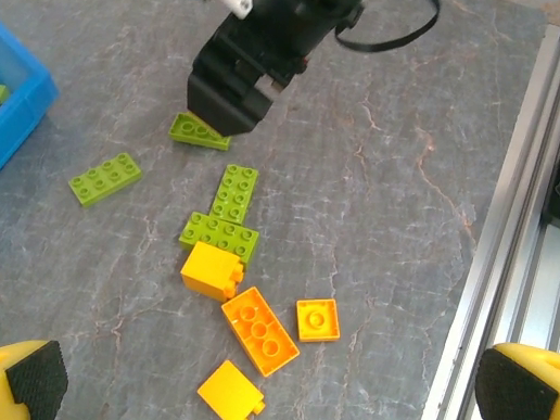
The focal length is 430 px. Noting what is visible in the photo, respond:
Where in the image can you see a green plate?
(199, 131)

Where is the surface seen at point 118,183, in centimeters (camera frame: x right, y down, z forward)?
(-15.7, -2.5, 41.0)

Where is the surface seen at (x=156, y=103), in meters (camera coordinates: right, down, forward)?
(-0.141, -0.122, 0.482)

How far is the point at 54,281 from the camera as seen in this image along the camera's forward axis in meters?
0.36

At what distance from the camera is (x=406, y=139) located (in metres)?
0.47

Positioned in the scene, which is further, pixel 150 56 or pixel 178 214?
pixel 150 56

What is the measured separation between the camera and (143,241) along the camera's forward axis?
0.39 meters

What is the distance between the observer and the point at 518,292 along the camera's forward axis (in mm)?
384

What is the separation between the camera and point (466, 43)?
1.859ft

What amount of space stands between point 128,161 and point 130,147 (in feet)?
0.09

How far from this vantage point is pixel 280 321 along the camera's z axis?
1.168ft

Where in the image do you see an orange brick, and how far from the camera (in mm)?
[261,331], 333 mm

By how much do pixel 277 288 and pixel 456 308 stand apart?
15.5cm

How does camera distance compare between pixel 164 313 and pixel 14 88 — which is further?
pixel 14 88

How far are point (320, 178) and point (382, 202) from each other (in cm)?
6.6

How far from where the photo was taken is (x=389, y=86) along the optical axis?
0.51 meters

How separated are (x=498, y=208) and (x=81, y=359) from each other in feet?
1.32

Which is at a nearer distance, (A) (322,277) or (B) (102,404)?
(B) (102,404)

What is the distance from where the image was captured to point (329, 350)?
346 millimetres
